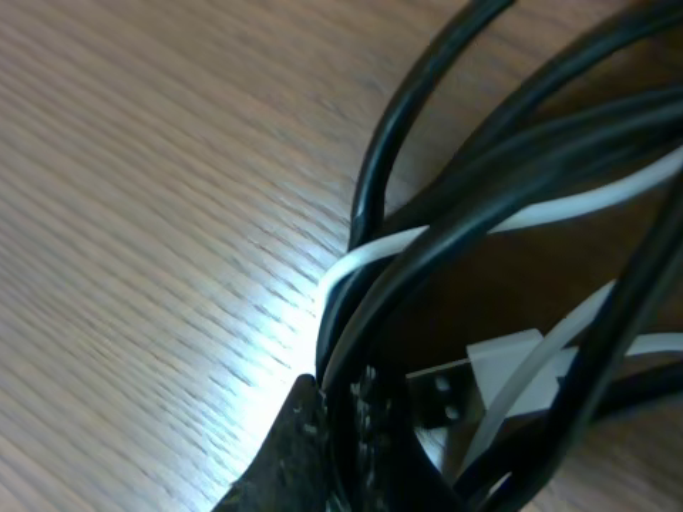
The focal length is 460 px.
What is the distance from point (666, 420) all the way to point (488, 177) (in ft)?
0.176

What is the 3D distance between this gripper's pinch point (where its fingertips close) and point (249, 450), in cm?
2.6

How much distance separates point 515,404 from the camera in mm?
90

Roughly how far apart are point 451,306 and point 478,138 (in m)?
0.031

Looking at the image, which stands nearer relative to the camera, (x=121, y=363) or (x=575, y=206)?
(x=575, y=206)

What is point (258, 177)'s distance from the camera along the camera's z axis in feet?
0.305

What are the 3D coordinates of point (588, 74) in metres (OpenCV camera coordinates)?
(0.040, -0.029, 0.075)

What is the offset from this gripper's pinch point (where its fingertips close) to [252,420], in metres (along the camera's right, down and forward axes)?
(-0.019, 0.003, 0.010)

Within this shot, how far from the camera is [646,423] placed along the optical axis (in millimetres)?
83

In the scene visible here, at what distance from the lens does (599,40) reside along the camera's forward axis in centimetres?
7.1

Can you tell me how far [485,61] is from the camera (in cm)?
7.8

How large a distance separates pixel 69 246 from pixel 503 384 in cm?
10.2

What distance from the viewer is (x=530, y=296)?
84 mm

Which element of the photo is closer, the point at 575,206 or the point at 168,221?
the point at 575,206

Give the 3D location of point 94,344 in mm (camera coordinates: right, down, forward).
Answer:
(-61, 22, 113)

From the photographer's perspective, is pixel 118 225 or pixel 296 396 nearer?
pixel 296 396

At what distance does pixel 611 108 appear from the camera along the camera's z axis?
0.231ft

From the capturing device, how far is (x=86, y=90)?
0.099m

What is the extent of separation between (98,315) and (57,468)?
0.169 feet

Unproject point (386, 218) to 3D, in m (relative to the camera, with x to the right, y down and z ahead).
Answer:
(0.008, -0.007, 0.086)

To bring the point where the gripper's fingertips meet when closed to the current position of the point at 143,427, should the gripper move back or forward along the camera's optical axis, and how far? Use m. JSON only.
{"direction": "forward", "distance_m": 0.020}

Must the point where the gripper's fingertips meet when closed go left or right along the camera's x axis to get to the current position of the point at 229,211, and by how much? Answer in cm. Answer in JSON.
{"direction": "left", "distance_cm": 2.2}

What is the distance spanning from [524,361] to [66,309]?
0.106 meters

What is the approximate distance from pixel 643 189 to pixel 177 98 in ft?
0.291

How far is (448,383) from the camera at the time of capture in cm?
9.2
